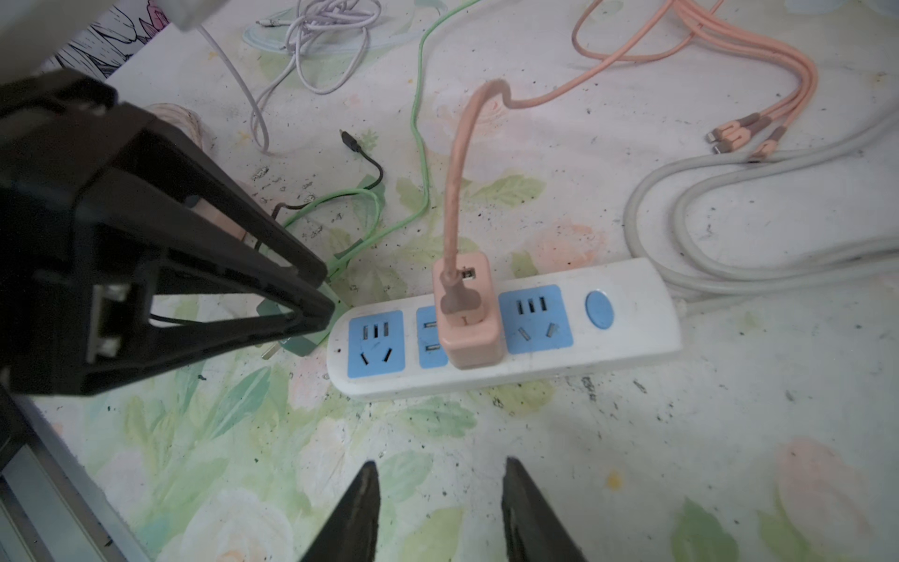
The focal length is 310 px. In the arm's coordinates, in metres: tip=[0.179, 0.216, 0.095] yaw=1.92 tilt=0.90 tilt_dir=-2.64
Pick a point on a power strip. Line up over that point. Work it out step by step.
Power strip: pixel (591, 319)
Going straight down, the gripper lands at: (469, 463)
Offset right in the image ~ 0.071 m
Offset up in the image ~ 0.064 m
Image right, in the arm's axes = (cos(yaw), sin(yaw)) = (cos(1.92), sin(1.92)) = (-0.342, 0.940)
Image up, in the arm's axes = (-sin(yaw), cos(yaw)) = (-0.940, -0.342)
Move = offset right * image right + offset up * image up = 0.071 * (-0.342, 0.940) + 0.064 * (-0.940, -0.342) = (-0.084, 0.045) m
Target = tip + move = (0.179, 0.216) + (-0.084, 0.045) = (0.095, 0.261) m
Distance to move = sqrt((-0.084)**2 + 0.045**2) = 0.095 m
Lined up before the move (within 0.02 m)? 0.095 >= 0.02, so no
